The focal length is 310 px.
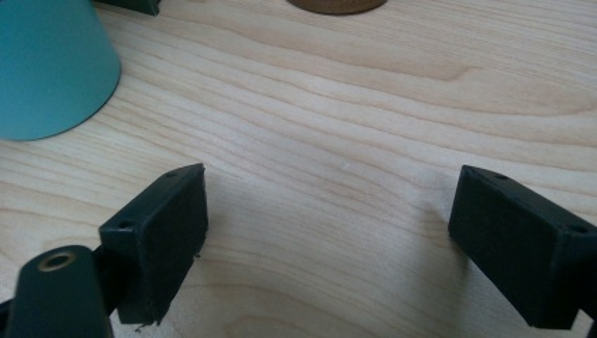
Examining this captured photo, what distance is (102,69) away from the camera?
0.122 m

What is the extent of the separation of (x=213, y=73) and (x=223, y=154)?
4.2 cm

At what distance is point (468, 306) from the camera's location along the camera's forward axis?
0.092 m

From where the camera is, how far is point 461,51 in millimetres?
140

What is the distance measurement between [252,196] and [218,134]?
0.030 metres

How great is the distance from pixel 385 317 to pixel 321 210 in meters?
0.038

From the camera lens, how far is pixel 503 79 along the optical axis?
0.132 m

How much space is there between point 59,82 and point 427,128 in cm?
13.7

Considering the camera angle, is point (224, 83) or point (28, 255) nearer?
point (28, 255)

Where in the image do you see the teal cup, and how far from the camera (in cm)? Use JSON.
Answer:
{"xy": [48, 64], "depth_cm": 10.2}

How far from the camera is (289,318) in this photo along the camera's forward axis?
0.297ft

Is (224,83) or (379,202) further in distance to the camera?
(224,83)

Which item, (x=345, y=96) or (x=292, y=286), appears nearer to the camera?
(x=292, y=286)

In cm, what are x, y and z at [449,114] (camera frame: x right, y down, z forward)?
(6.2, -2.2, 12.4)

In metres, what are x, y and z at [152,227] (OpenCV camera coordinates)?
(-0.029, 0.012, 0.062)

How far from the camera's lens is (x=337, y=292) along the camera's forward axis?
9.4 centimetres

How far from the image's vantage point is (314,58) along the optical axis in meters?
0.139

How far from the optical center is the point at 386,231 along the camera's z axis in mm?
103
